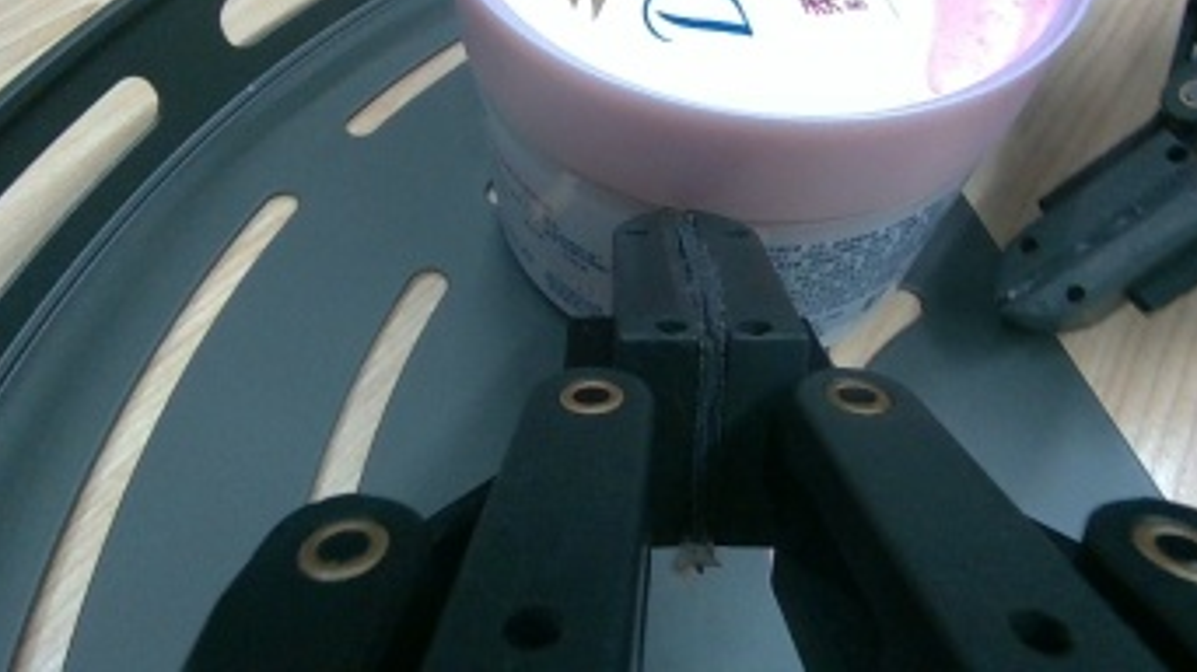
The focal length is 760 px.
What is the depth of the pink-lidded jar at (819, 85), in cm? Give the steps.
True span ≈ 6.7 cm
Endpoints: (481, 85), (1034, 85)
Span in the image = 1034 - 481 = 553 px
Distance from the camera = focal length × true span / span in the image = 760 × 6.7 / 553 = 9.2 cm
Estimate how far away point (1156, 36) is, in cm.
20.6
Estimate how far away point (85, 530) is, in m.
0.129
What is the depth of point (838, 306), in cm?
12.2
